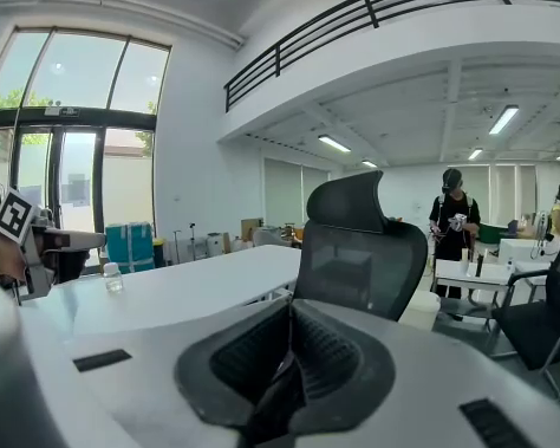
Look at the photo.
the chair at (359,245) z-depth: 0.48 m.
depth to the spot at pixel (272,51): 2.16 m.
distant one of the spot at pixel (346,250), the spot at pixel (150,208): The spot at pixel (150,208).
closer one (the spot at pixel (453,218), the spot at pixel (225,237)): The spot at pixel (453,218).
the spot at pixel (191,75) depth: 2.67 m.
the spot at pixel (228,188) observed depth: 3.60 m.
